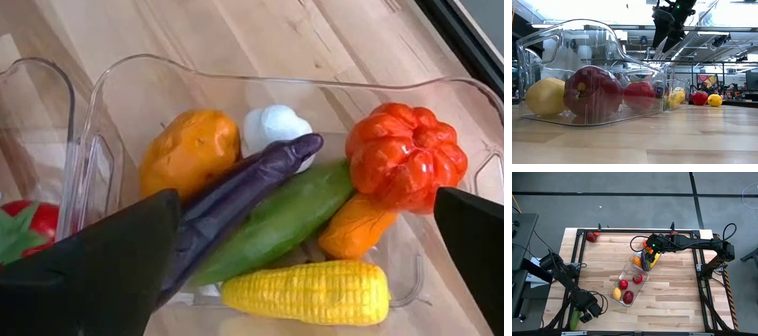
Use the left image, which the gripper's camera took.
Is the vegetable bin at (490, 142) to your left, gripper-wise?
no
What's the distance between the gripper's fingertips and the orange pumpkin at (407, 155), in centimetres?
approximately 13.7 centimetres
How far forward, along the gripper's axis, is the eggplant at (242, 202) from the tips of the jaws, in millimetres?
approximately 100 millimetres
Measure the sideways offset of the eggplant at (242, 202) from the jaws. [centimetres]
left: 3.5 centimetres
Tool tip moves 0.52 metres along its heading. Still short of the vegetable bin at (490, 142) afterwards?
no
